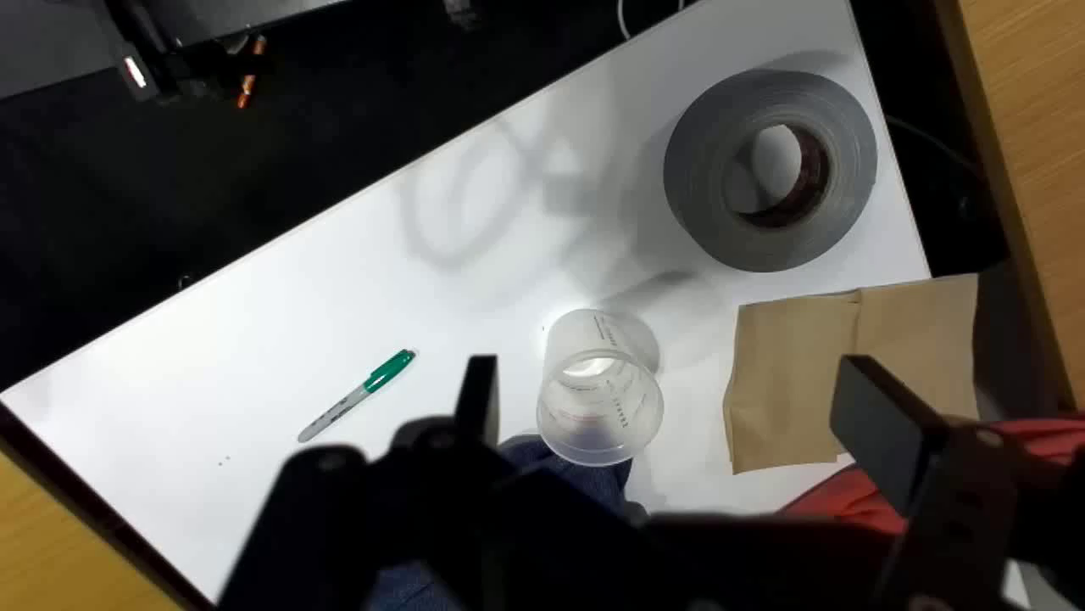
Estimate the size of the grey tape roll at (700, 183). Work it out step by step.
Real size ≈ 16.7 cm
Edge pixels: (700, 95), (842, 237)
Size in pixels = sqrt((842 - 700)^2 + (237 - 95)^2) = 201 px
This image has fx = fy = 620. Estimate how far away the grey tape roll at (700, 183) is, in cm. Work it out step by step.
Depth = focal length * real size / size in pixels = 620 * 16.7 / 201 = 51.5 cm
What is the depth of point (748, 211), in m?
0.539
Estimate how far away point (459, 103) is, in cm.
125.4
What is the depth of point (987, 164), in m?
0.558
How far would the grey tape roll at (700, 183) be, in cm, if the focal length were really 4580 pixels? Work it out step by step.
Depth = focal length * real size / size in pixels = 4580 * 16.7 / 201 = 380.5 cm
